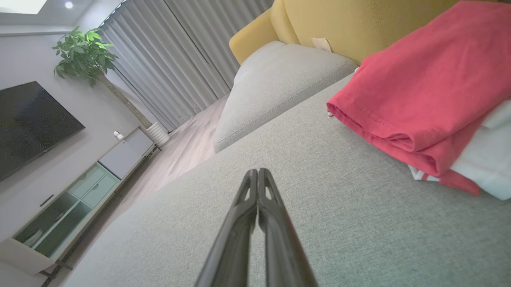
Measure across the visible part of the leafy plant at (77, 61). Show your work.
Real size ≈ 76.1 cm
Endpoints: (60, 76), (101, 41)
Size in the image = √((101 - 60)² + (76 - 41)²) = 54 px
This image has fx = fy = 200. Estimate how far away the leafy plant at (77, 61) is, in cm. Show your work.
Depth = focal length · real size / size in the image = 200 · 76.1 / 54 = 281.9 cm
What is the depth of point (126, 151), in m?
2.54
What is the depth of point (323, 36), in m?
0.83
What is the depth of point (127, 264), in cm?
31.8
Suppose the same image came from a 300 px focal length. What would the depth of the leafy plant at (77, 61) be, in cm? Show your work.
Depth = focal length · real size / size in the image = 300 · 76.1 / 54 = 422.8 cm
